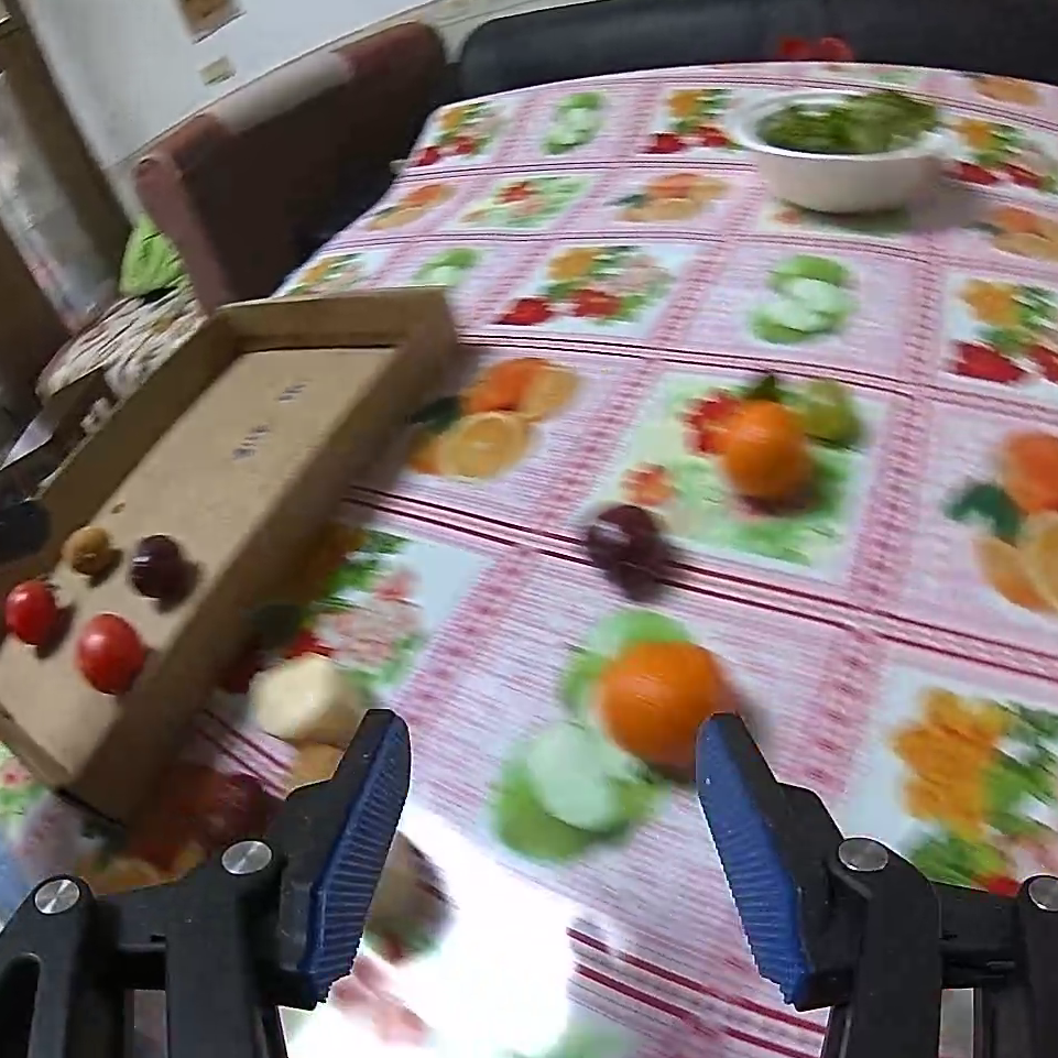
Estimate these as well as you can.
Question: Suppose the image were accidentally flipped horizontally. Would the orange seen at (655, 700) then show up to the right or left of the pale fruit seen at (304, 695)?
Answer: Left

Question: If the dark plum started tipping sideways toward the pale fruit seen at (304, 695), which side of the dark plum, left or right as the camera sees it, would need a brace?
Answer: Left

